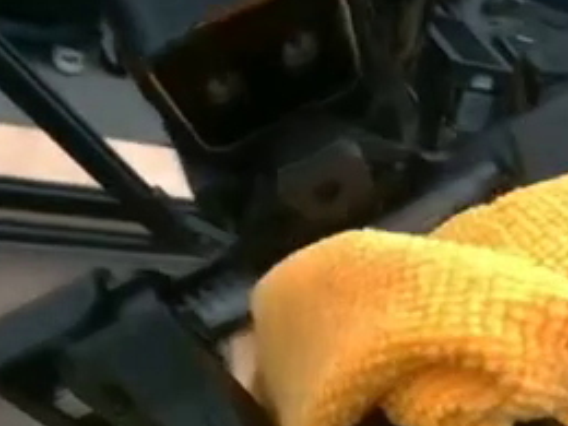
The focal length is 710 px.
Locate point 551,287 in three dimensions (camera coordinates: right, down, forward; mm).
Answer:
(31, 9, 79)

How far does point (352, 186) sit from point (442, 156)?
0.087ft

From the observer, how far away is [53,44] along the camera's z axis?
8.340 feet

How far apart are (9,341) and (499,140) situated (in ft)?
0.409

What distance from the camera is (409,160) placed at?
0.174 meters

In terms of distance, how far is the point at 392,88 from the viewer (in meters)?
0.171

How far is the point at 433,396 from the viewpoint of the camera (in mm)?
79

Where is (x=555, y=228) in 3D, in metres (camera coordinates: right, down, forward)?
(0.035, 0.002, 0.087)

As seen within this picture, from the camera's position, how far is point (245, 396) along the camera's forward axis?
0.494ft

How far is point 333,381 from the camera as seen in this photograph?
0.295ft

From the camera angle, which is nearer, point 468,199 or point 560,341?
point 560,341

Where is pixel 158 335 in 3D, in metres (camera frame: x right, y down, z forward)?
(-0.026, 0.027, 0.156)

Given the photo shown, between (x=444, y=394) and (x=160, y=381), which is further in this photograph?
(x=160, y=381)

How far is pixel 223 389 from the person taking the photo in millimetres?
149

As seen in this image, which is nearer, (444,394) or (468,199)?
(444,394)

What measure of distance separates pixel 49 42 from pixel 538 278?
2.634 meters

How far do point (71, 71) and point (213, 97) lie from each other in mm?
2533

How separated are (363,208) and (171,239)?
415mm

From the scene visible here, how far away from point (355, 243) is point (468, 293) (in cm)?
2.1

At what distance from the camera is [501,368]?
7.6 centimetres

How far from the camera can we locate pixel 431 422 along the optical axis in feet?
0.257
